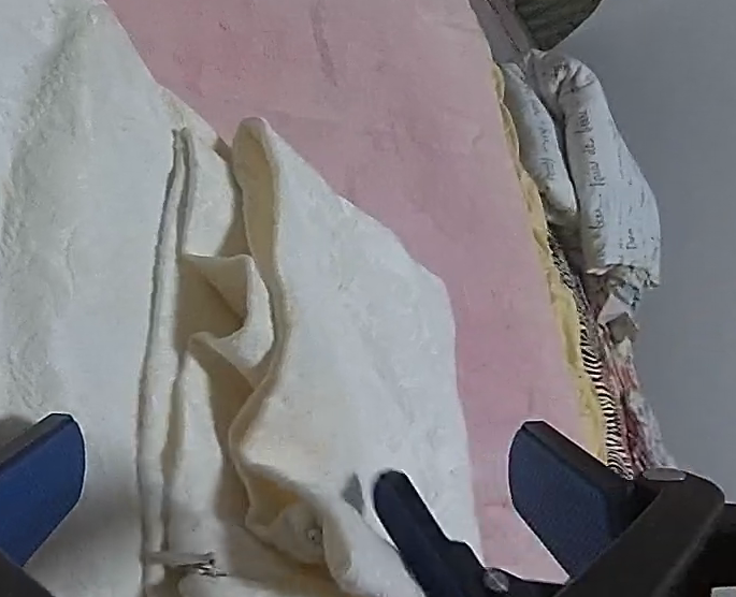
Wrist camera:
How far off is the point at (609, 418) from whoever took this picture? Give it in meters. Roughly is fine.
0.94 m
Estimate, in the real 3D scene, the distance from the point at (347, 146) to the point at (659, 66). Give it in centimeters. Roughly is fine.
193 cm
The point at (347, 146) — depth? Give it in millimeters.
385 mm
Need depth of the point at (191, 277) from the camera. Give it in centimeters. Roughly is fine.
20 cm
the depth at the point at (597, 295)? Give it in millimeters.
1134 mm
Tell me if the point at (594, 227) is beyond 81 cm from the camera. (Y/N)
Y
